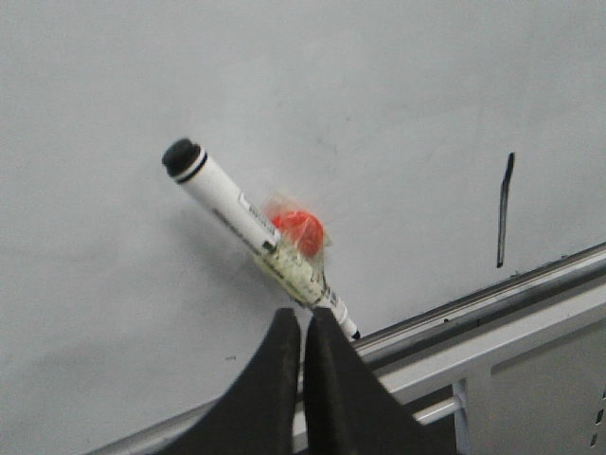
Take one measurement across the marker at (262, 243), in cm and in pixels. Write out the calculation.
Physical size ≈ 1.5 cm
Endpoints: (252, 254), (277, 229)
Size in the image = sqrt((277 - 252)^2 + (254 - 229)^2) = 35 px
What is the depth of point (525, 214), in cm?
26.0
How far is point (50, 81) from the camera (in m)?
0.16
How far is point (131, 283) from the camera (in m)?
0.21
